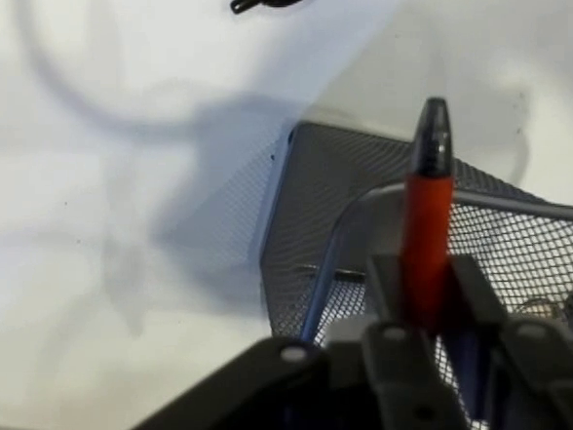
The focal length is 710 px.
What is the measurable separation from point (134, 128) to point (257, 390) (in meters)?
0.191

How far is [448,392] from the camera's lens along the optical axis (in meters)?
0.102

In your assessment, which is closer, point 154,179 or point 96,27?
point 96,27

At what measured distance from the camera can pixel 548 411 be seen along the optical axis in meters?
0.101

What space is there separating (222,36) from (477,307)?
0.563 feet

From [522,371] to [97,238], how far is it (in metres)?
0.218

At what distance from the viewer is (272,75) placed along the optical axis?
28.5 centimetres

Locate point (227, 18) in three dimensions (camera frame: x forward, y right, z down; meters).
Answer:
(0.273, -0.022, -0.075)

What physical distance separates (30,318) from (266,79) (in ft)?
0.470

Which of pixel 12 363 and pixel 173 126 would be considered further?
pixel 12 363

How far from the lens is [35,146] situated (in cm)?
27.8

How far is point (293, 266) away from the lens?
284 mm

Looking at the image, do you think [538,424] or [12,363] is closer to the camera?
[538,424]

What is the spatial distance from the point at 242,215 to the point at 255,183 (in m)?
0.015

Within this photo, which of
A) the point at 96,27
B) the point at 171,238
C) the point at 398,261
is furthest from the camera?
the point at 171,238

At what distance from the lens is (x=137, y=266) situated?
1.009 ft

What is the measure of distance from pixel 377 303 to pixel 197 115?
0.160 meters

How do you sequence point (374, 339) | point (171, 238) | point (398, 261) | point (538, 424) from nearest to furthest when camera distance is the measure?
point (538, 424) < point (374, 339) < point (398, 261) < point (171, 238)

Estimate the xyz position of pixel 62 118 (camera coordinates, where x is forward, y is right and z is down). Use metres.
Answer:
(0.275, -0.086, -0.037)

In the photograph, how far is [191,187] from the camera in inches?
11.72

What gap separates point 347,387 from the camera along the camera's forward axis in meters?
0.121

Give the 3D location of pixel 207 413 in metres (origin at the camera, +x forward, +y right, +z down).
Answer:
(0.105, -0.012, 0.029)

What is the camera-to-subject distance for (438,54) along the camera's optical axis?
11.66 inches
